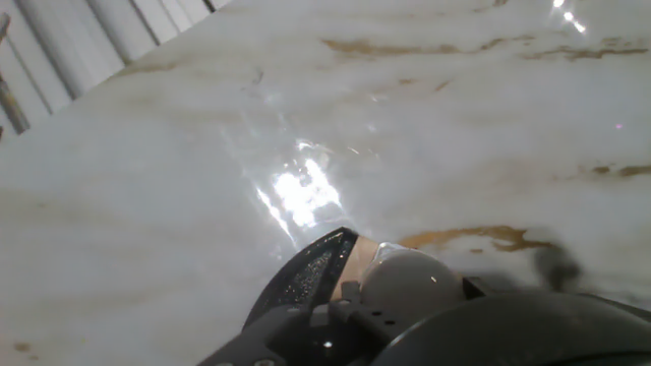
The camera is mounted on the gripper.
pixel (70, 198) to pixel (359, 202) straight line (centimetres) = 20.1
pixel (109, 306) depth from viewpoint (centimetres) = 31.2
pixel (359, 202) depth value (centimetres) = 31.8
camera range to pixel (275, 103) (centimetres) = 32.7
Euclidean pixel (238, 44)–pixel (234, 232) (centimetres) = 13.5
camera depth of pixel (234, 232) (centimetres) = 31.7
